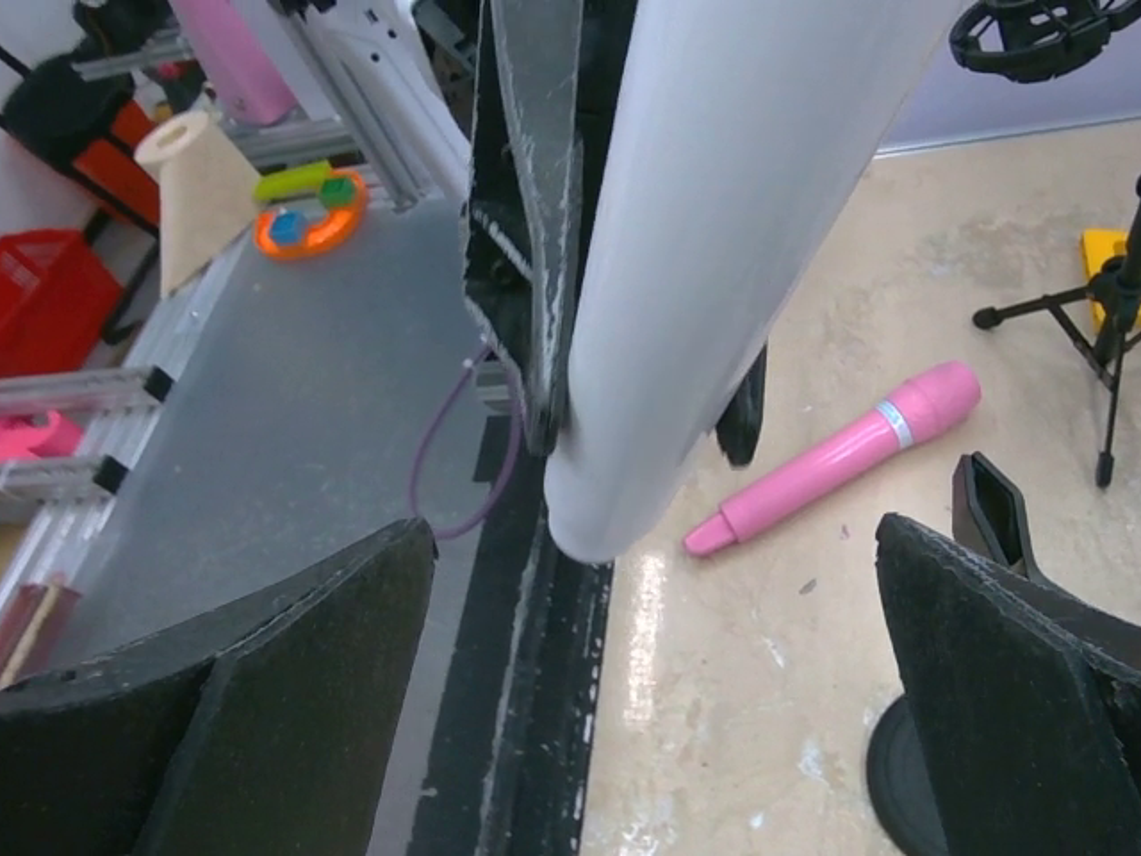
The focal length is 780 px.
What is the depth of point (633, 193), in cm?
10.8
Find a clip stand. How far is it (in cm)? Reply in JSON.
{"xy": [1124, 286], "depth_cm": 48.2}
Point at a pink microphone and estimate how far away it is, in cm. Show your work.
Position in the image: (935, 400)
Edge pixels: (686, 538), (976, 378)
Span in the image = sqrt((976 - 686)^2 + (538 - 378)^2) = 331 px
Actual span ≈ 23.1 cm
Depth = focal length * actual span / span in the image = 780 * 23.1 / 331 = 54.4 cm
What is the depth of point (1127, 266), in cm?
46.8
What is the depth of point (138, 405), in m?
0.793
